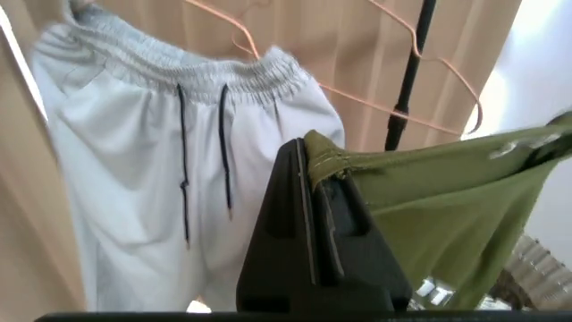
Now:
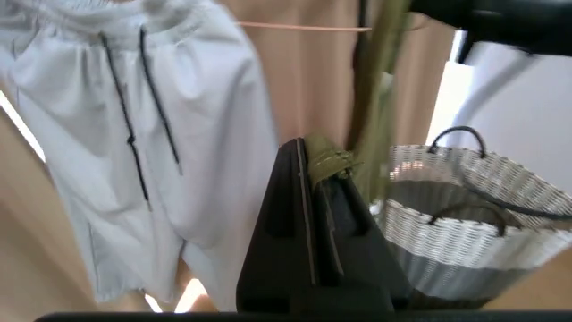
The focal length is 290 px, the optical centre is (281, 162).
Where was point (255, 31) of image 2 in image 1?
hidden
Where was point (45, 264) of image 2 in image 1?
[47, 271]
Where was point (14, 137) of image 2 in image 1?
[49, 147]
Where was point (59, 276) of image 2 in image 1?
[58, 284]
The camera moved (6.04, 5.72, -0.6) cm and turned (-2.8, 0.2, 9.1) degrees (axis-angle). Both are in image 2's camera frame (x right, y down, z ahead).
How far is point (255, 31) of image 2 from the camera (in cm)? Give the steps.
In image 1: hidden, so can't triangulate
Estimated depth ≈ 67.4 cm
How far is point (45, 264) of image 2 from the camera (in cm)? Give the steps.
In image 1: (47, 271)
Lens distortion: small
With the camera's turn undone = (47, 271) rotated by (2.8, -0.2, -9.1) degrees = (69, 290)
Shift in y = 290 − 264 = 26 px
Pixels from centre = 290 − 162 = 128 px
Depth = (focal length × move down − pixels from centre × move ahead) ÷ shift = (290 × 5.72 − 128 × (-0.6)) ÷ 26 = (1658.8 − (-76.8)) ÷ 26 = 1735.6 ÷ 26 = 66.8 cm
